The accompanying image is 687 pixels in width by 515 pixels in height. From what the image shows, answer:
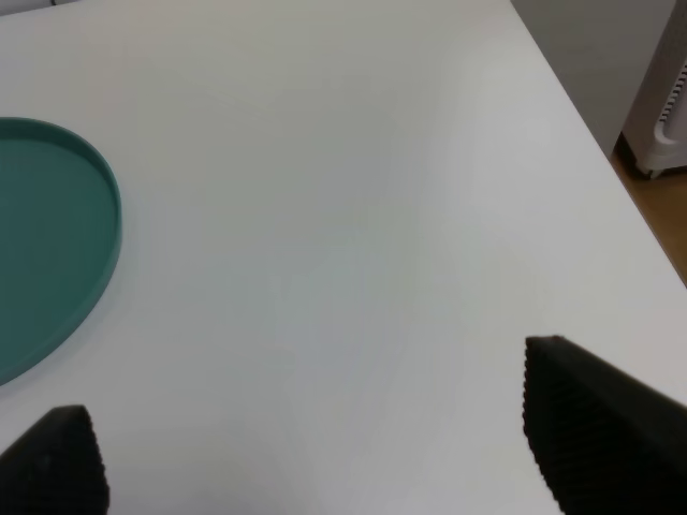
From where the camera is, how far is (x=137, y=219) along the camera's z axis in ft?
1.316

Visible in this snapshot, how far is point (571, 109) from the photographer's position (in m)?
0.460

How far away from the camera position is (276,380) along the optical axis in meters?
0.329

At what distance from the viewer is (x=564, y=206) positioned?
400mm

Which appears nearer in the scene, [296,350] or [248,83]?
[296,350]

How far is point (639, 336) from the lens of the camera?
13.44 inches

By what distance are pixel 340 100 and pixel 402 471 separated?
276 mm

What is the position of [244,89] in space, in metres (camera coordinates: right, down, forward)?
(-0.072, -0.128, 0.481)

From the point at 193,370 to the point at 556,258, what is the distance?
212 mm

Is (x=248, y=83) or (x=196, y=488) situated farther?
(x=248, y=83)

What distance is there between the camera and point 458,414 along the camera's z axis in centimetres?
31.6

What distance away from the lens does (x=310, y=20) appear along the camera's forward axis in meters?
0.537

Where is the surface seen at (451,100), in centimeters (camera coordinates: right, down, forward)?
(8.0, -11.6, 46.8)

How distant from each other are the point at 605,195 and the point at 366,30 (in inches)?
9.38

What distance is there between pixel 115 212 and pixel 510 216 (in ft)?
0.793

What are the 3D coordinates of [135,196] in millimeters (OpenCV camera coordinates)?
(-130, -41, 413)

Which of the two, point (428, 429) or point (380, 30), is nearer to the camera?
point (428, 429)

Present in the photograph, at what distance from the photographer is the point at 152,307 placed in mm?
359

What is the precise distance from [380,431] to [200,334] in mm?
110

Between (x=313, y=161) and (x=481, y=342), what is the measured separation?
169 millimetres

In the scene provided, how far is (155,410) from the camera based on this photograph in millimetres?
320
